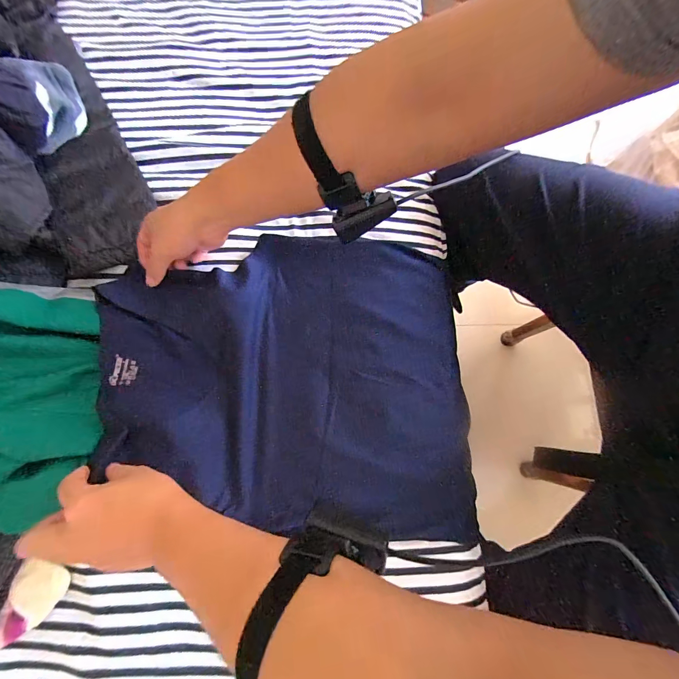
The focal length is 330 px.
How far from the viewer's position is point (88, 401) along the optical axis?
14.97 inches

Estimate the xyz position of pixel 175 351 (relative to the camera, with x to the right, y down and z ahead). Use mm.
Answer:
(-213, 16, 428)

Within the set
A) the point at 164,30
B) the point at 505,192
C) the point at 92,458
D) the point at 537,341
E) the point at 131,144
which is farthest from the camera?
the point at 537,341

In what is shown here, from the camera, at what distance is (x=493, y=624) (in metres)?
0.172

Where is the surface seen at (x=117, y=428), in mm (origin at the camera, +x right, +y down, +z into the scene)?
(-255, 103, 378)

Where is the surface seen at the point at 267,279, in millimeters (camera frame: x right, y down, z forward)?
(-100, -84, 460)

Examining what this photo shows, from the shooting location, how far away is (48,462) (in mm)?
346

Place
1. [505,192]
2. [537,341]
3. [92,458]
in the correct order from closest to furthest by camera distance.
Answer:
1. [92,458]
2. [505,192]
3. [537,341]

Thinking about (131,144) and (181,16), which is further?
(181,16)

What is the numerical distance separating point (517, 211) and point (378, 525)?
0.447m

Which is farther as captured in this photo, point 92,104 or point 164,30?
point 164,30

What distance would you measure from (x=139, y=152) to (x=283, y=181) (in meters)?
0.328

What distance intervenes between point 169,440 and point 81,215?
1.098 ft

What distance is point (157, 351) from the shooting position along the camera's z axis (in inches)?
16.56

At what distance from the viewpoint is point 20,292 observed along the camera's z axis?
1.218ft

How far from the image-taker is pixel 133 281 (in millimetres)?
436

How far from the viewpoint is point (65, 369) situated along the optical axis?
0.378 metres

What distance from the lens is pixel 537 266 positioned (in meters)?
0.474

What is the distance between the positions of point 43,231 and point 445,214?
54.5 cm

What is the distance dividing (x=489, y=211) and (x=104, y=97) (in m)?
0.631

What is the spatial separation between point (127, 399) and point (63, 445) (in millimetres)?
73

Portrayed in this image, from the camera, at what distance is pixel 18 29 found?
1.649 feet

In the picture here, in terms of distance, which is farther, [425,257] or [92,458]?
[425,257]
